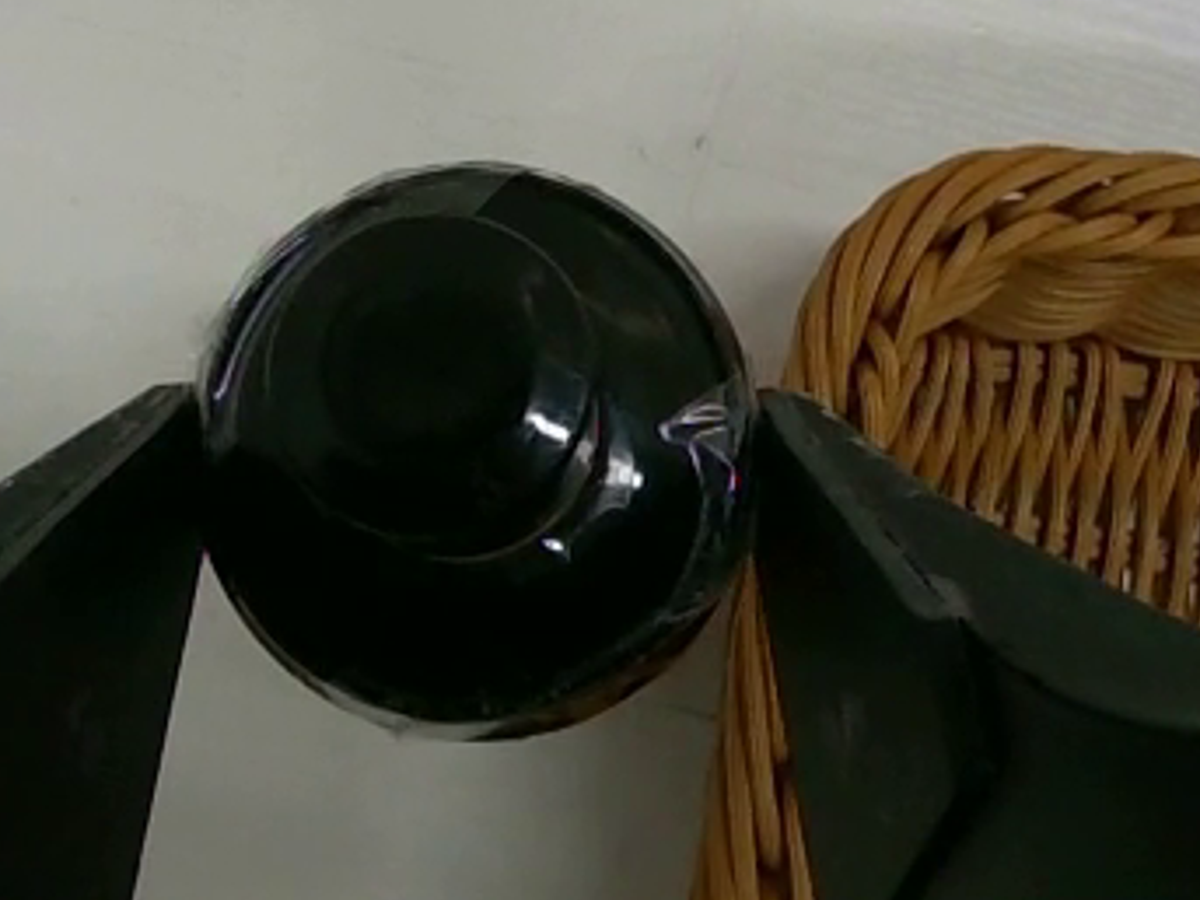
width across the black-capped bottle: 5.1 centimetres
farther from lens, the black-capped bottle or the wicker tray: the wicker tray
